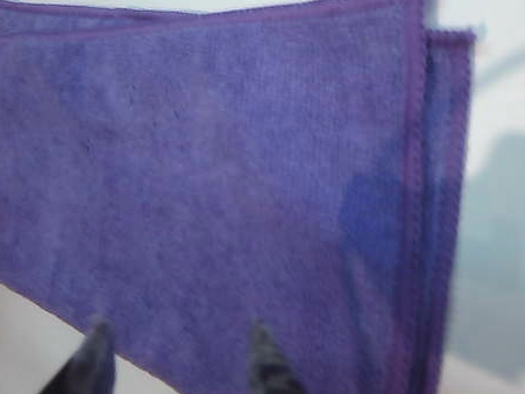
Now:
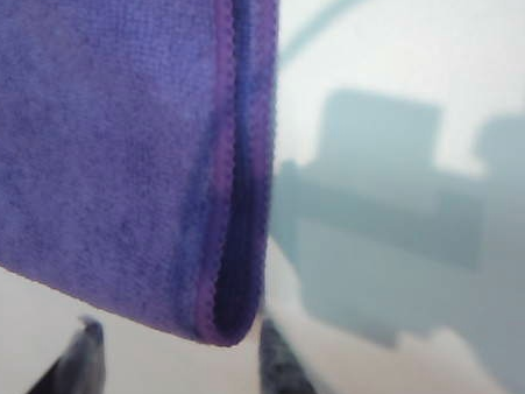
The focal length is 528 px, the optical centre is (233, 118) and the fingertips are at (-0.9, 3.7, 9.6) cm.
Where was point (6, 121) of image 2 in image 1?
[189, 255]
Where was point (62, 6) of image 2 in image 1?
[261, 175]
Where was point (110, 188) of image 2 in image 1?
[283, 334]
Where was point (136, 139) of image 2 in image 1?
[315, 295]
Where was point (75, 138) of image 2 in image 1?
[253, 282]
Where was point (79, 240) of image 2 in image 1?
[249, 378]
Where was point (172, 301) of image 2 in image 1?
out of view
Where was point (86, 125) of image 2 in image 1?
[266, 272]
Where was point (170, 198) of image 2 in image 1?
[346, 357]
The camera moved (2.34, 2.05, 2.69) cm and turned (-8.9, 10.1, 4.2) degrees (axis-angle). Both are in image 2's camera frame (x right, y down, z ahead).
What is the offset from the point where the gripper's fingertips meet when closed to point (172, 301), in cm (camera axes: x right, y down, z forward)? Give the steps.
Match in image 1: out of view, so can't triangulate
Depth ≈ 14.5 cm
Right of the camera = (x - centre x) · depth / focal length = (172 - 233) · 14.5 / 528 = -1.7 cm
Down from the camera = (y - centre y) · depth / focal length = (301 - 118) · 14.5 / 528 = 5.0 cm
Offset = (right, down, depth) - fingertips = (-1.7, 5.0, 14.5) - (-0.9, 3.7, 9.6) = (-0.8, 1.3, 4.9) cm
Between the fingers? no
